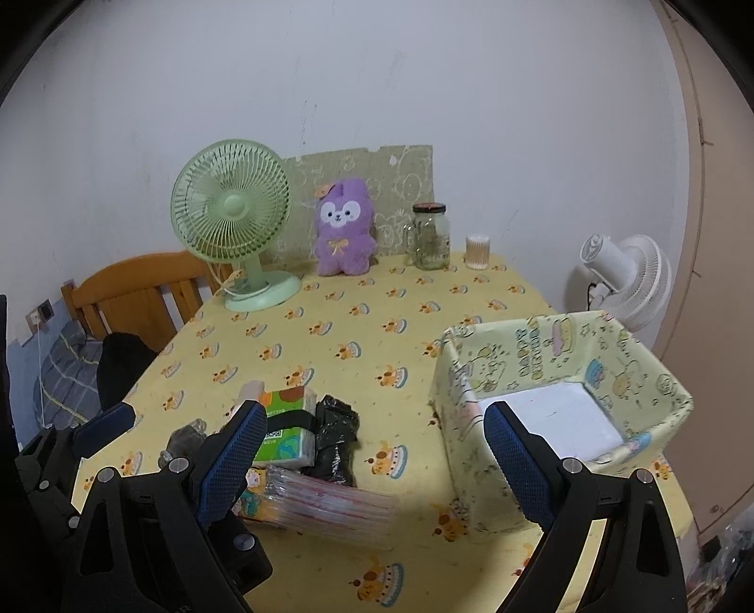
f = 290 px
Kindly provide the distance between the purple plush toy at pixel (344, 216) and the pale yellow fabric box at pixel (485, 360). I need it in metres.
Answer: Just about 0.467 metres.
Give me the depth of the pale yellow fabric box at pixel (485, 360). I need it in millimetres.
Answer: Around 258 millimetres.
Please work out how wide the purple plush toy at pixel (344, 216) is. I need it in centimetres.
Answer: Just about 12.2 centimetres.
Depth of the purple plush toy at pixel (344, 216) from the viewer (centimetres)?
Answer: I'd say 59.9 centimetres.
